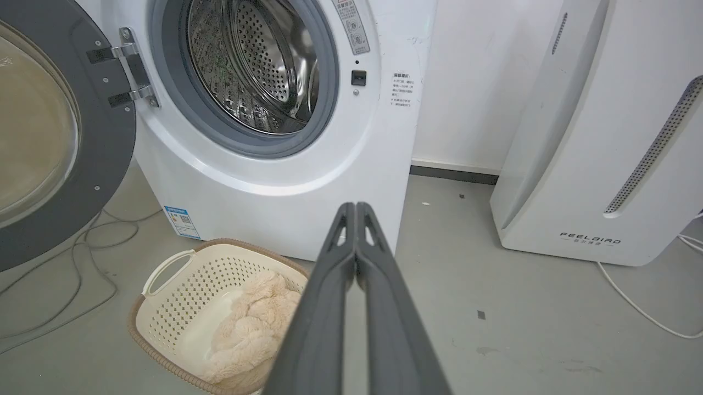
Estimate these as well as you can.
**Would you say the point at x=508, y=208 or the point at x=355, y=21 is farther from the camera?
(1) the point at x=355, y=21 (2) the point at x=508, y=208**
(2)

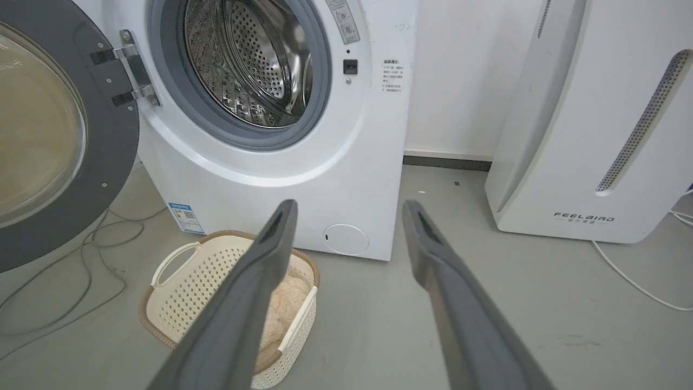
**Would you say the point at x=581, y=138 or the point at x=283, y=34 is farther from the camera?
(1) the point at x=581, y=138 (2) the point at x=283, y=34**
(2)

